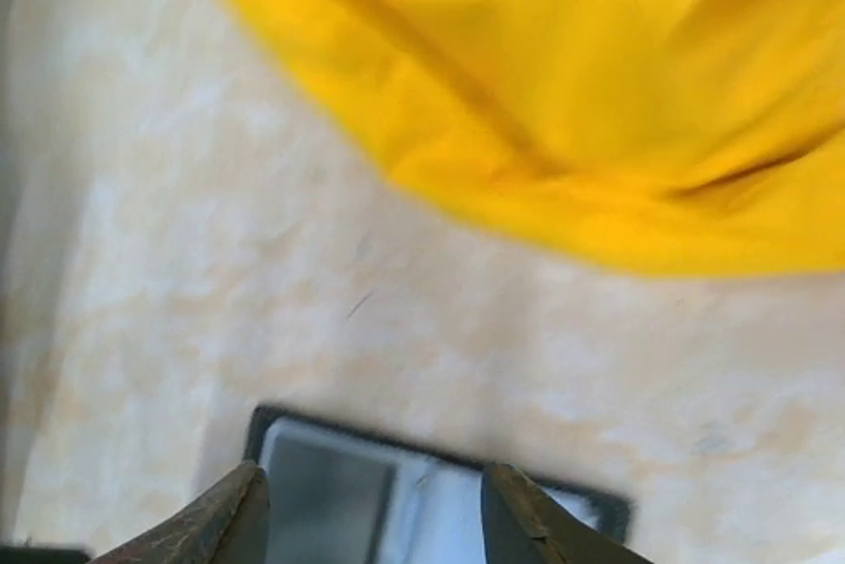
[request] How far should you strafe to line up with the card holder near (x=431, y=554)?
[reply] 1.8 cm right
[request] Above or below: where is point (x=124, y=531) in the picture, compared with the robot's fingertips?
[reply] below
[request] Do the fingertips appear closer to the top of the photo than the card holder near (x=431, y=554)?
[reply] yes
